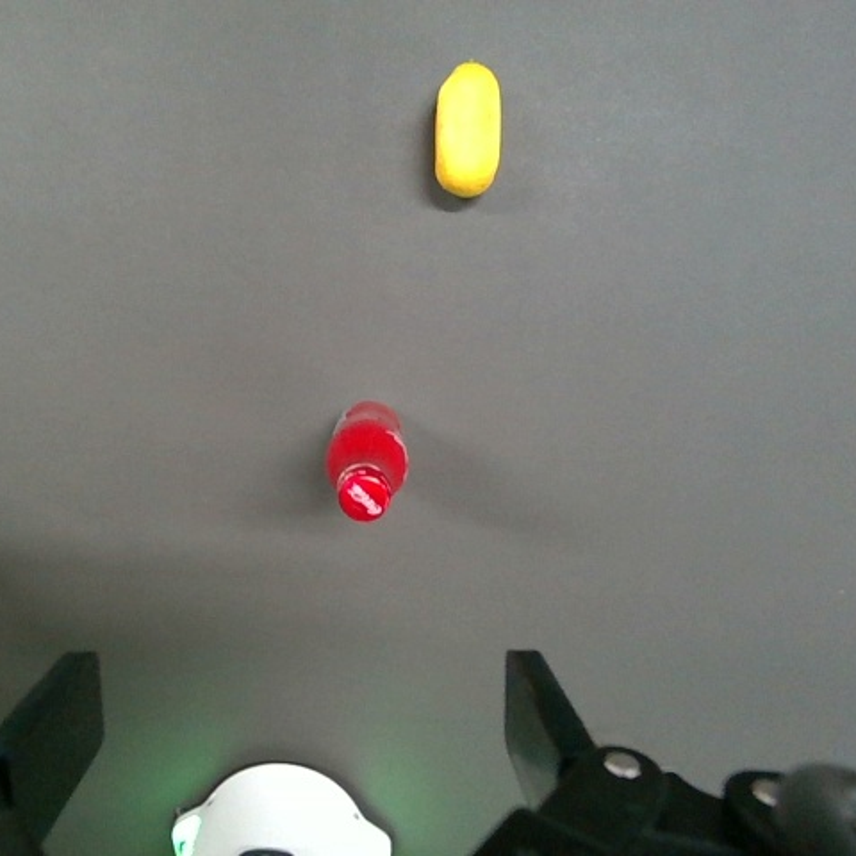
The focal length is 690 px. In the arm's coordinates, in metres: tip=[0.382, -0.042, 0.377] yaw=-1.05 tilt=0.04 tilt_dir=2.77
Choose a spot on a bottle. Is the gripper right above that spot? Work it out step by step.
Bottle: at (368, 459)
Spot straight below the gripper: (338, 451)
Gap right in the image ≈ 0.017 m
Gap up in the image ≈ -0.002 m
Image right, in the arm's axes = (cos(yaw), sin(yaw)) = (cos(-1.05), sin(-1.05)) = (0.498, -0.867)
Image up, in the arm's axes = (-sin(yaw), cos(yaw)) = (0.867, 0.498)
Move = gap right × image right + gap up × image up = 0.017 × (0.498, -0.867) + (-0.002) × (0.867, 0.498) = (0.007, -0.016) m
New position = tip + move = (0.382, -0.042) + (0.007, -0.016) = (0.389, -0.058) m
Length of the move = √(0.007² + (-0.016)²) = 0.017 m
Lined up (within 0.02 m)? 0.017 < 0.02, so yes
